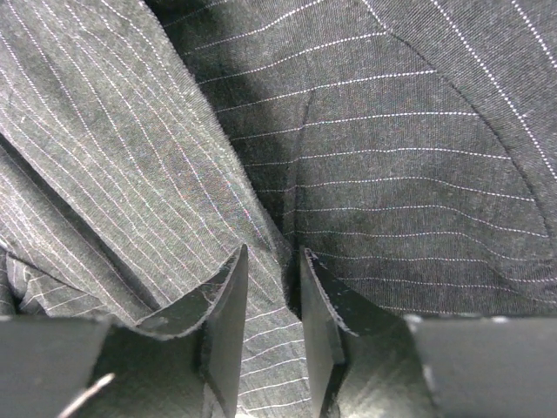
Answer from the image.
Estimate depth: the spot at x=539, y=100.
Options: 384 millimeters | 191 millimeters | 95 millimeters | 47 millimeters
95 millimeters
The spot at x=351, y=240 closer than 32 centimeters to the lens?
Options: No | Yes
Yes
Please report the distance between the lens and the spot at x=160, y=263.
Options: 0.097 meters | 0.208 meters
0.208 meters
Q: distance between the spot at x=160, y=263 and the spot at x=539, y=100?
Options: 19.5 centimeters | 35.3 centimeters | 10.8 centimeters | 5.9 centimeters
19.5 centimeters
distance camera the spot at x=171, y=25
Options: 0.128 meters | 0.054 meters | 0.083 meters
0.128 meters
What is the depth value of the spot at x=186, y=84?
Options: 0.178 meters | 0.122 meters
0.122 meters
